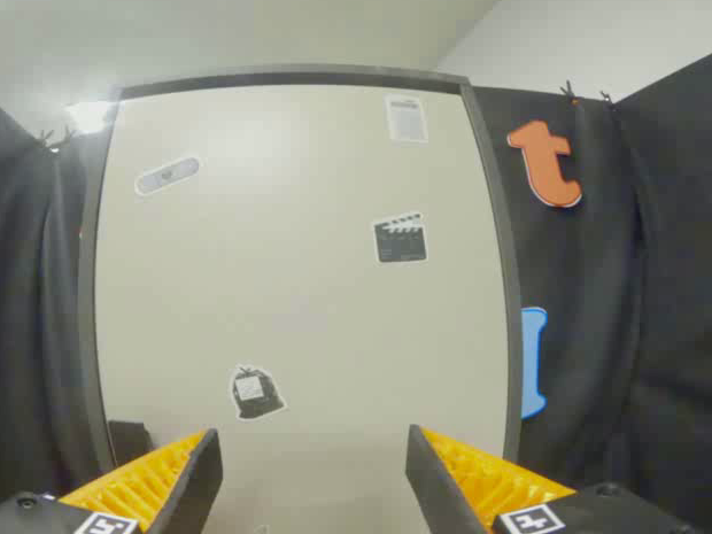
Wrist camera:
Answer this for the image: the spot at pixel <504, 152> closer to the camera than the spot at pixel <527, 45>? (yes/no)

yes

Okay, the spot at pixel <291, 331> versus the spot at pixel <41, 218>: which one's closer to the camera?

the spot at pixel <291, 331>

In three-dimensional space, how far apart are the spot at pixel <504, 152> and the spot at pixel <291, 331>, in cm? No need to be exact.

82 centimetres

